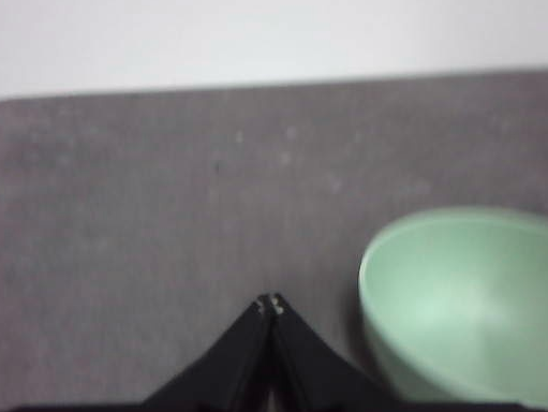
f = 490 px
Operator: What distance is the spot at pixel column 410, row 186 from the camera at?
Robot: ~48.7cm.
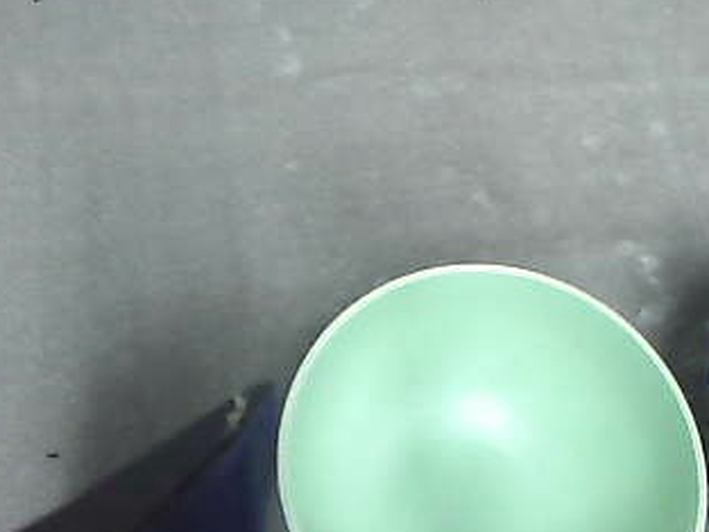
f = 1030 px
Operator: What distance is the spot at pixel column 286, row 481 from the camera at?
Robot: ~33.7cm.
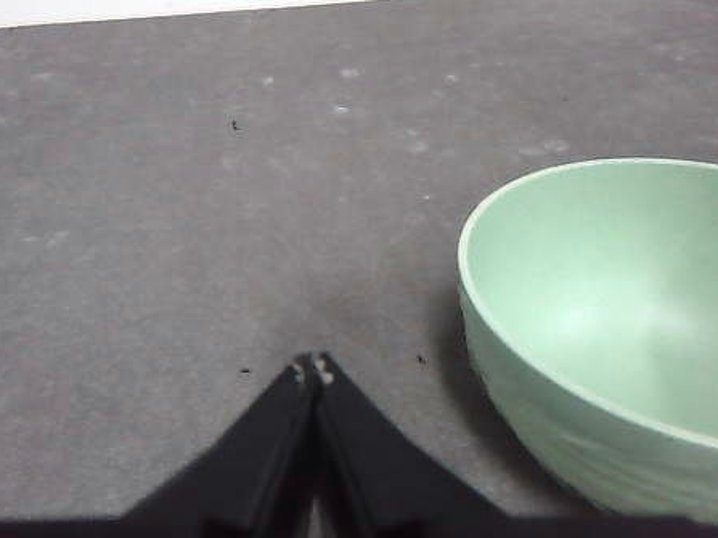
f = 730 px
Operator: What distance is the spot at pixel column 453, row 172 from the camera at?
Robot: ~44.7cm.
